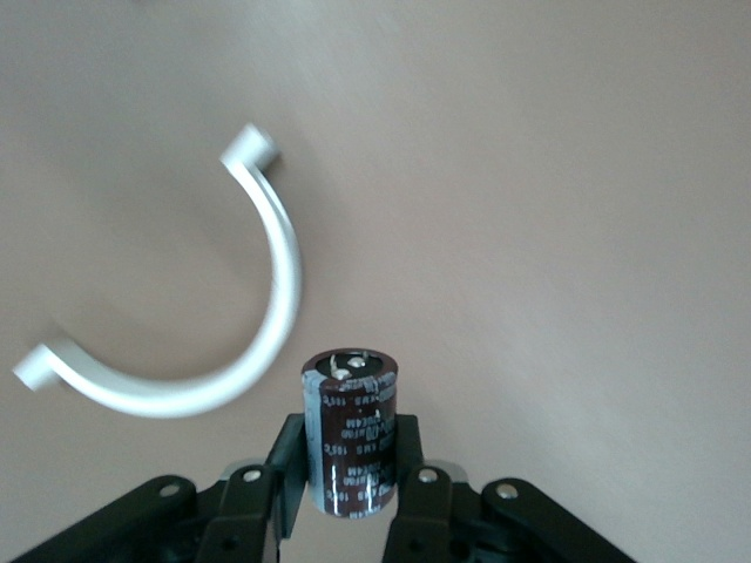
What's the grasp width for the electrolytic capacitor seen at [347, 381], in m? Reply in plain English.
The real width of the electrolytic capacitor seen at [347, 381] is roughly 0.027 m.

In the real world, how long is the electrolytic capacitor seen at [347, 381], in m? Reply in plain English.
Measured along its longest side, the electrolytic capacitor seen at [347, 381] is about 0.052 m.

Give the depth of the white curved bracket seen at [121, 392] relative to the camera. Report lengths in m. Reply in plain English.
The white curved bracket seen at [121, 392] appears at a camera distance of 0.263 m.

